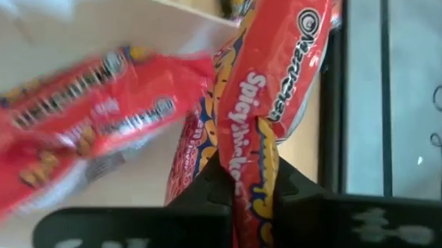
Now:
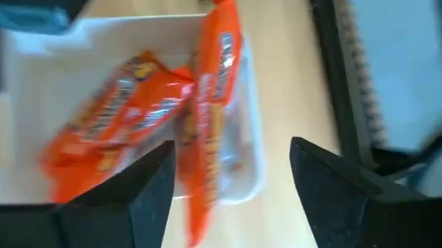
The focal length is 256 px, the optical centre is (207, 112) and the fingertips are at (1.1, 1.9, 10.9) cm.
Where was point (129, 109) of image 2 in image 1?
[103, 99]
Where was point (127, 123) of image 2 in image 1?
[93, 118]
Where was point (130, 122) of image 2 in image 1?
[100, 118]
